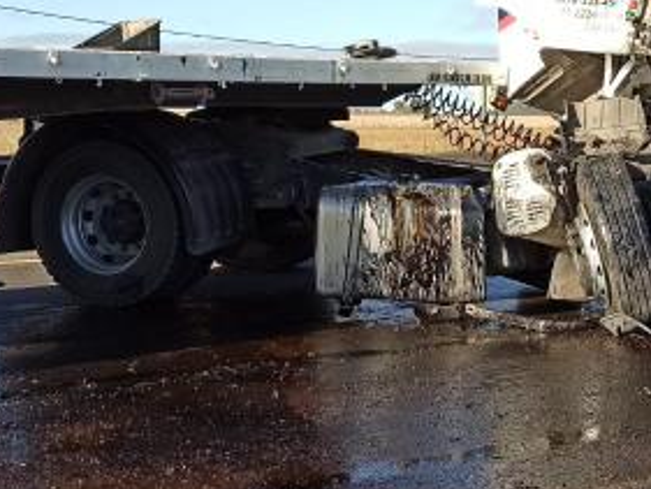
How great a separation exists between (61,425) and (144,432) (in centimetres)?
41

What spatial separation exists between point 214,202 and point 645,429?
13.5 feet

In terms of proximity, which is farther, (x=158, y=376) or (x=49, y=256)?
(x=49, y=256)

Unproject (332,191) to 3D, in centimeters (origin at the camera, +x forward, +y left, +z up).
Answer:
(854, -5, 34)

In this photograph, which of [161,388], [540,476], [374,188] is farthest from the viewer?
[374,188]

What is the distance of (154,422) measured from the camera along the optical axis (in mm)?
5976

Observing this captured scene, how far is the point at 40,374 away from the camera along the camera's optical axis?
7133 mm

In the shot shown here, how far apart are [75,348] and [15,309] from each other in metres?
1.96

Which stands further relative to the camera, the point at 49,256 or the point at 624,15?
the point at 49,256

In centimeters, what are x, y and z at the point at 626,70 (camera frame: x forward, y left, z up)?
(790, -181, 104)

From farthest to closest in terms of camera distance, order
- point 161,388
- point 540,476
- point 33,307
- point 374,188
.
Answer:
point 33,307
point 374,188
point 161,388
point 540,476

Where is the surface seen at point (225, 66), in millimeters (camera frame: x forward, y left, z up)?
(8645, 630, 1140)

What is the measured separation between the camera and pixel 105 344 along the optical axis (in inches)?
317

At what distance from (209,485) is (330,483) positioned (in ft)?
1.45

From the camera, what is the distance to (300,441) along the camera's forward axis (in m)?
5.58

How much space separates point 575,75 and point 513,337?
1747 mm

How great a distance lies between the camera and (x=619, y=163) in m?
7.56

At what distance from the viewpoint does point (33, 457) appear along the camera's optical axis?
17.7 ft

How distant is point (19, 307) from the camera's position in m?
9.84

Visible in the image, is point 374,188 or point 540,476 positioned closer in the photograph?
point 540,476

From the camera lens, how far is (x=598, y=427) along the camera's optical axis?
5.68 metres

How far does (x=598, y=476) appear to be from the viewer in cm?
490

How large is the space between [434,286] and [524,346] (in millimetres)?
756
